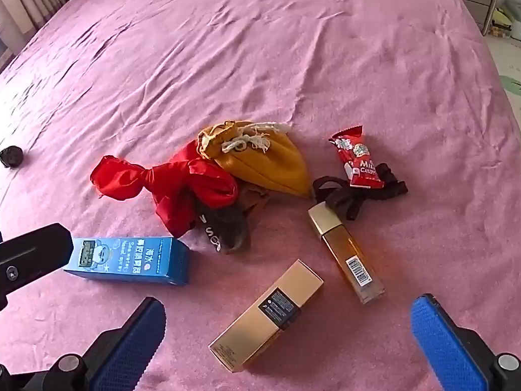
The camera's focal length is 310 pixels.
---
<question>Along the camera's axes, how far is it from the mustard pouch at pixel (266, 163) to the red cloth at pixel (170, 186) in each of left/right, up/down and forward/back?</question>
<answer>Left: 0.099 m / down: 0.026 m / back: 0.030 m.</answer>
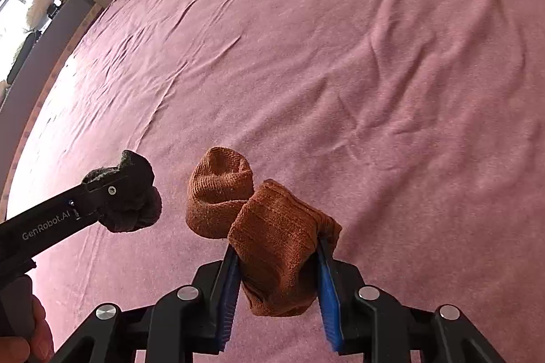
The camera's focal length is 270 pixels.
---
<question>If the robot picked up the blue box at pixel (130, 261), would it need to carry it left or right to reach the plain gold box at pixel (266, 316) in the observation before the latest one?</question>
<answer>Right.</answer>
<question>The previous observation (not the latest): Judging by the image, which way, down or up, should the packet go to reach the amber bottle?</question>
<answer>Down.</answer>
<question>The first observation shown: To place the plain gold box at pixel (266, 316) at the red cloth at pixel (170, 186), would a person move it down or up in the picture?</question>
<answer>Up.</answer>
